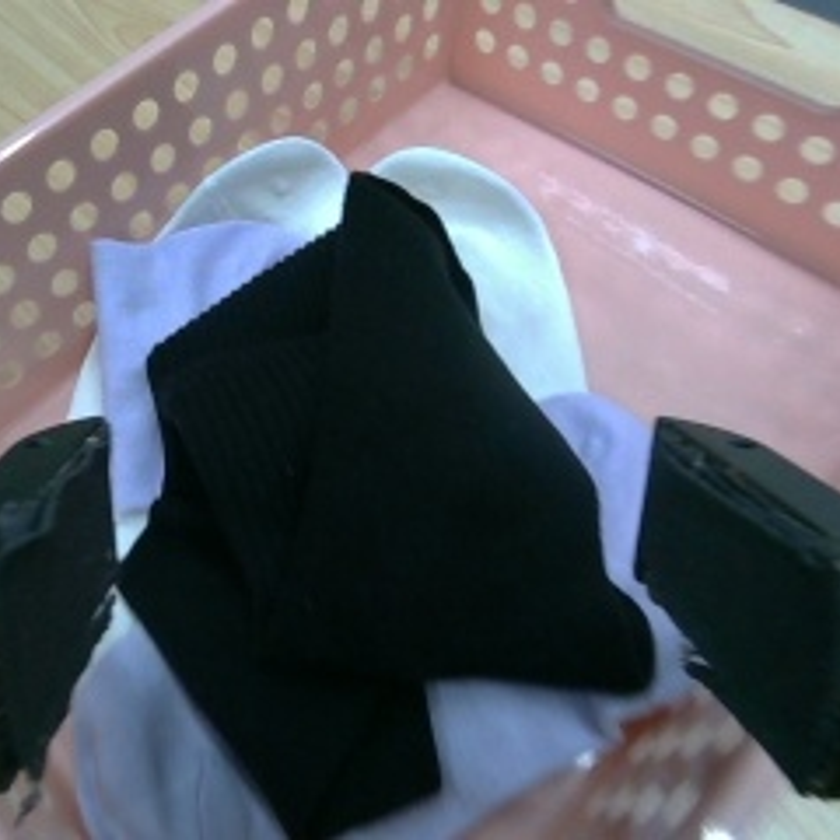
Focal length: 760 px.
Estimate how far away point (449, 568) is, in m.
0.169
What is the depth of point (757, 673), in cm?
7.7
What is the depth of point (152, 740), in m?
0.183
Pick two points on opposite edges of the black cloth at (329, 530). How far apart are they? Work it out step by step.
Actual span ~ 10.9 cm
Edge pixels: (152, 634), (536, 410)
Apparent span = sqrt((536 - 152)**2 + (634 - 410)**2) = 445 px
